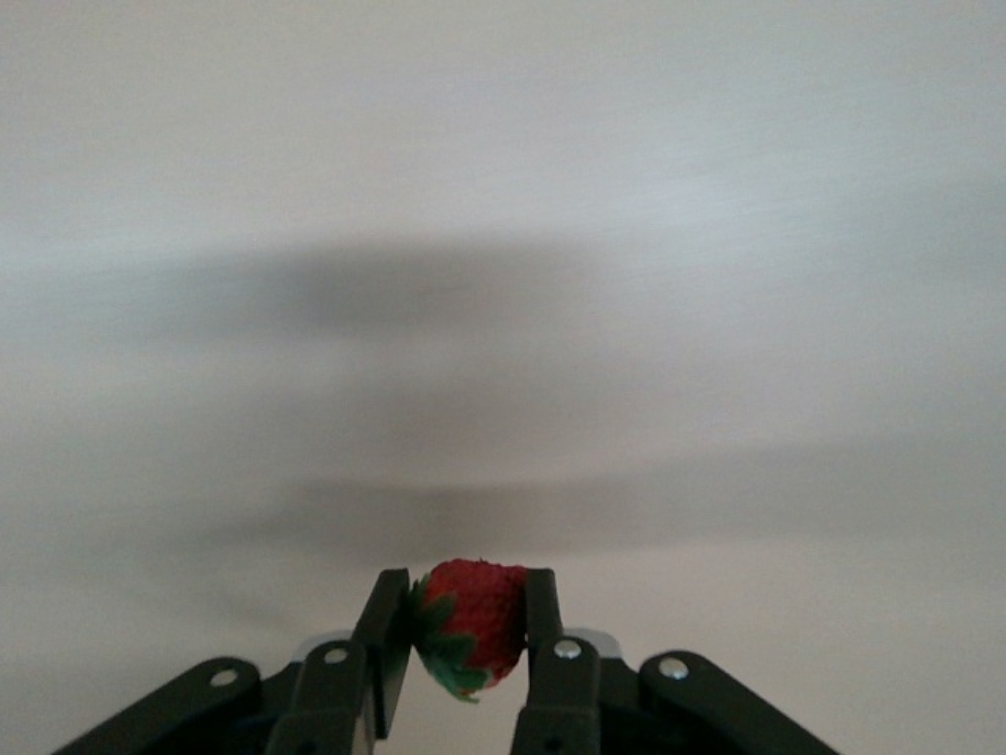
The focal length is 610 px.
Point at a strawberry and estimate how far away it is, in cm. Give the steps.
Position in the image: (466, 604)
Endpoints: (468, 560), (468, 700)
Span in the image = 700 - 560 = 140 px
Actual span ≈ 3.3 cm
Depth = focal length · actual span / span in the image = 610 · 3.3 / 140 = 14.4 cm
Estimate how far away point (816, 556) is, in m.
0.225
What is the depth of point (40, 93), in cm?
20.0
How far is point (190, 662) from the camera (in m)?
0.248
